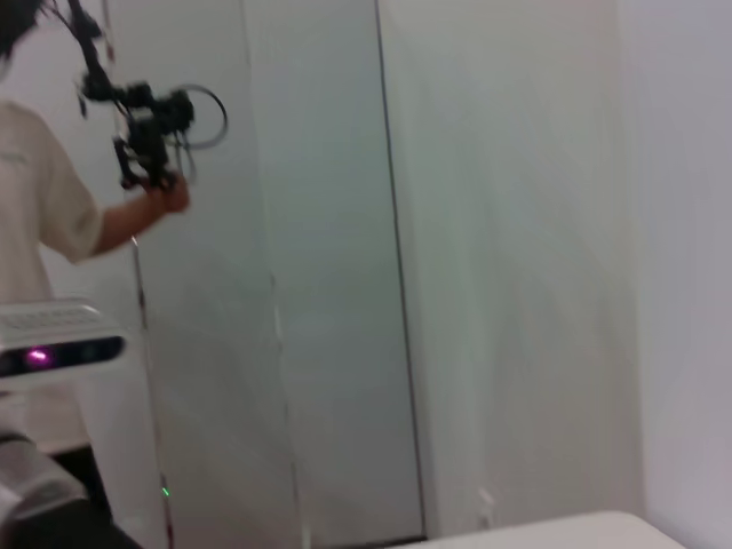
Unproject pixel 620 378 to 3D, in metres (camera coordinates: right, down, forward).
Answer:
(0.289, 0.119, 0.818)

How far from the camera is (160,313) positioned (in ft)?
6.087

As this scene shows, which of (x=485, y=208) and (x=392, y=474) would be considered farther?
(x=392, y=474)

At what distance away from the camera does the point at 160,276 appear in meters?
1.841

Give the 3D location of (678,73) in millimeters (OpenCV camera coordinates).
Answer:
(275, -183, 631)

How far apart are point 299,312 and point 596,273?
108.5 centimetres

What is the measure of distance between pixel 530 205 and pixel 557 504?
43.7 cm

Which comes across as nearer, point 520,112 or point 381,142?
point 520,112

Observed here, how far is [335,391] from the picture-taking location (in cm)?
183.6

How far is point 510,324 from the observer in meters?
1.110

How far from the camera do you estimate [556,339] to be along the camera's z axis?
0.960 metres

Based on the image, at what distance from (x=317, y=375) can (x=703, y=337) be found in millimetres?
1303

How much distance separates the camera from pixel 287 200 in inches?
69.73

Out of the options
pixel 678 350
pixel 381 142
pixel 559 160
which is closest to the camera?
pixel 678 350

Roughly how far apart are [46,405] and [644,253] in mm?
1017

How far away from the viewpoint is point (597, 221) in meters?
0.830

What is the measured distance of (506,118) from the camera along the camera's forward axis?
1.043 metres
